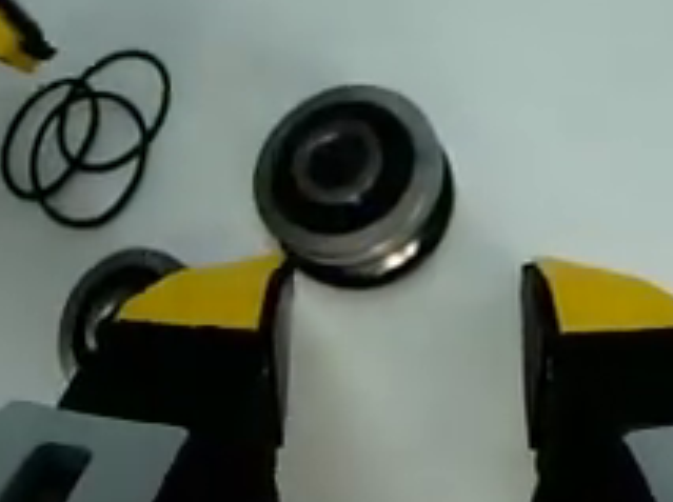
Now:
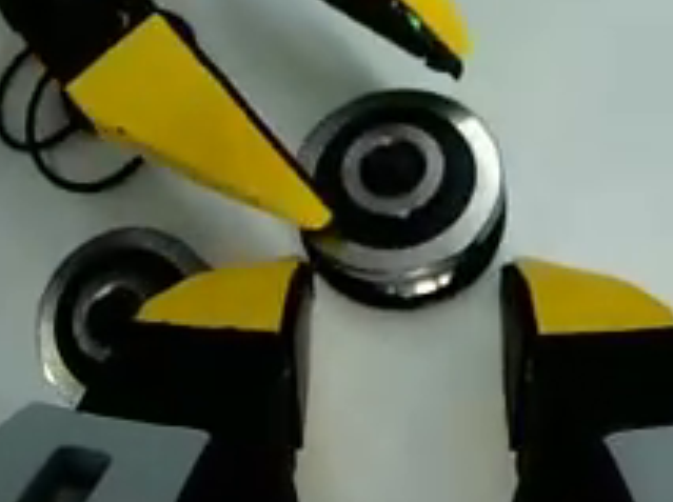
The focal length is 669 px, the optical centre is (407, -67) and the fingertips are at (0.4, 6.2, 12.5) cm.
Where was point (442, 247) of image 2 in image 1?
[393, 224]
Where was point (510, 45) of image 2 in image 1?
[451, 25]
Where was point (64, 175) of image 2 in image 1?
[70, 214]
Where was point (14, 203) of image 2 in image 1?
[26, 246]
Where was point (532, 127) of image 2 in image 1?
[478, 100]
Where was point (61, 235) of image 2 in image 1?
[70, 267]
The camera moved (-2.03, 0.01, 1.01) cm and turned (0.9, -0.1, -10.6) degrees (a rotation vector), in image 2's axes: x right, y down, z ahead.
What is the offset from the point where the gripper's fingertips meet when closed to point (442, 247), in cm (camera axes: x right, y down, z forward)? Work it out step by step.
In image 1: (393, 224)
Lens distortion: too large to triangulate
Estimated depth ~ 11.2 cm
Right of the camera ~ 0.6 cm
Down from the camera ~ 5.7 cm
Offset = (right, down, depth) - fingertips = (0.6, 5.7, 11.2) - (0.4, 6.2, 12.5) = (0.2, -0.5, -1.3) cm
Would closing now pinch that exact spot? yes
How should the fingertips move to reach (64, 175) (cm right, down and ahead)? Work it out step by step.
In image 1: (70, 214)
Lens distortion: too large to triangulate
Estimated depth ~ 14.9 cm
Right of the camera ~ -8.9 cm
Down from the camera ~ 6.3 cm
Offset = (right, down, depth) - fingertips = (-8.9, 6.3, 14.9) - (0.4, 6.2, 12.5) = (-9.3, 0.1, 2.4) cm
Would closing now pinch that exact spot? no
